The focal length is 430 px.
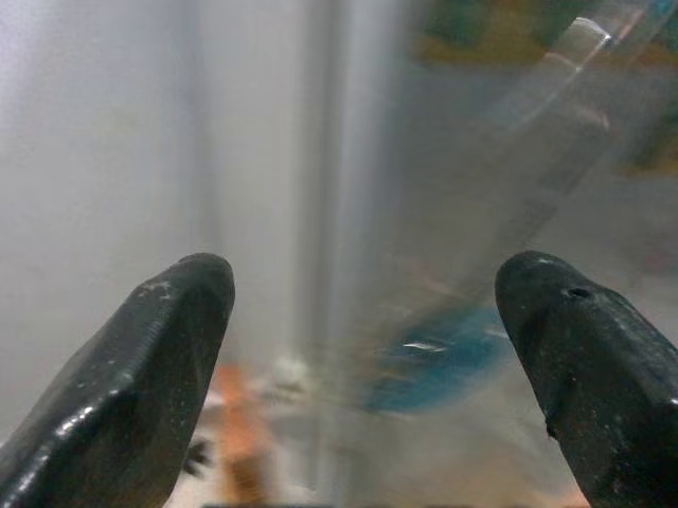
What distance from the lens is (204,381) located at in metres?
0.08

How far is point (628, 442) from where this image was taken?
6.0cm

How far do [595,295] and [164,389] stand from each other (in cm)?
7.2

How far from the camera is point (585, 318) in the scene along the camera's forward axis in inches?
2.79

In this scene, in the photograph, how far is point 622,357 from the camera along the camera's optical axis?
0.06 meters

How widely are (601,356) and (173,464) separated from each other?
0.230 ft

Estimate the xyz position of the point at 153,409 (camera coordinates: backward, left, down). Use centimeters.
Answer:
(-6.2, 2.7, 2.2)

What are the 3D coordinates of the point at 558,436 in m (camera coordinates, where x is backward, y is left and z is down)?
(-0.077, -0.039, 0.033)

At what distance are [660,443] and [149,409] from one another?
0.07 metres

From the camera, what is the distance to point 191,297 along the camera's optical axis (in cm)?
7.4

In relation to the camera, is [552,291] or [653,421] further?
[552,291]

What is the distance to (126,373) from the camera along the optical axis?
58 millimetres

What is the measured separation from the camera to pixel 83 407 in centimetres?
5.4

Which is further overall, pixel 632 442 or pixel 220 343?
pixel 220 343

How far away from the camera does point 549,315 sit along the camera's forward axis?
81 mm

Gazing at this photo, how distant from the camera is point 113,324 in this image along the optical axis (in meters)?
0.07

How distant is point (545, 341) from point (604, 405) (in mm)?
18

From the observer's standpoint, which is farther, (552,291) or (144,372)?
(552,291)

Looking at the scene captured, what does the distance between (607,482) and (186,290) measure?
73mm

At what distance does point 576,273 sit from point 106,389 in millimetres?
84

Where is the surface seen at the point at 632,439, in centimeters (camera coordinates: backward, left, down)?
(-6.0, -4.1, 2.6)
